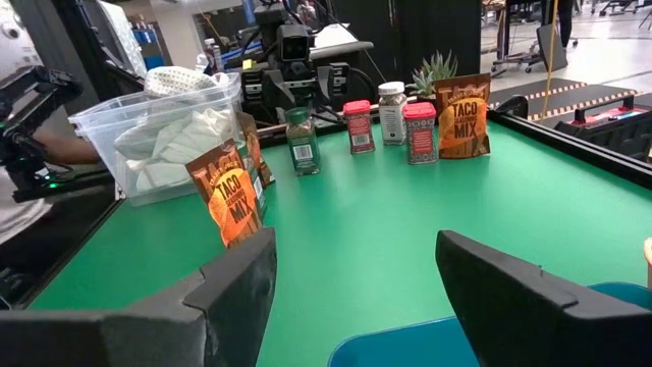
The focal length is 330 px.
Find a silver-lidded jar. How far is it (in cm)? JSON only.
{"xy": [392, 102], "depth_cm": 58.6}
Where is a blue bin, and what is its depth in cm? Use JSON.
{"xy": [429, 345], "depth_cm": 20.2}
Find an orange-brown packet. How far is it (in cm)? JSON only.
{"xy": [460, 92], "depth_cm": 48.1}
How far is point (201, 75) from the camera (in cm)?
52.7
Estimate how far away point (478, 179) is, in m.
0.459
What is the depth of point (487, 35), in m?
5.287
